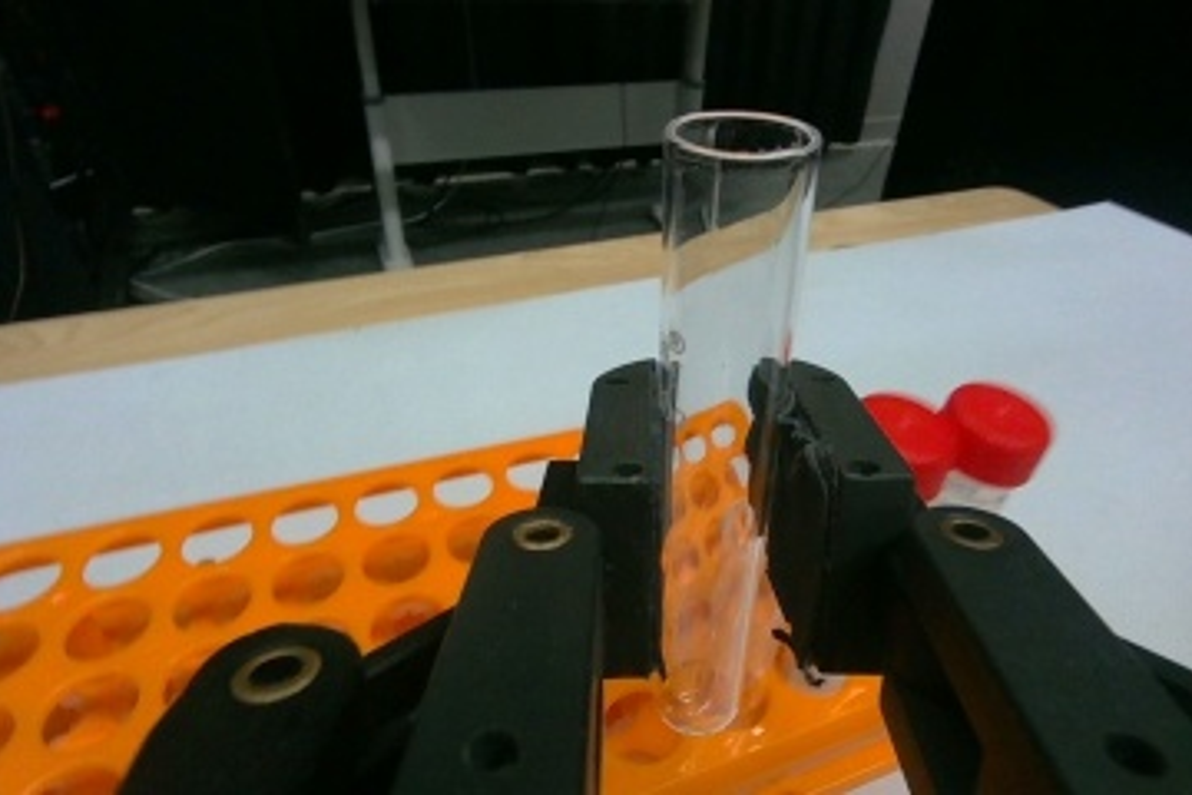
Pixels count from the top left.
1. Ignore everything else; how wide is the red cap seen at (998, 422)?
0.020 m
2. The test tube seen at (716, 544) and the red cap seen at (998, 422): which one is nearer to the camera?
The test tube
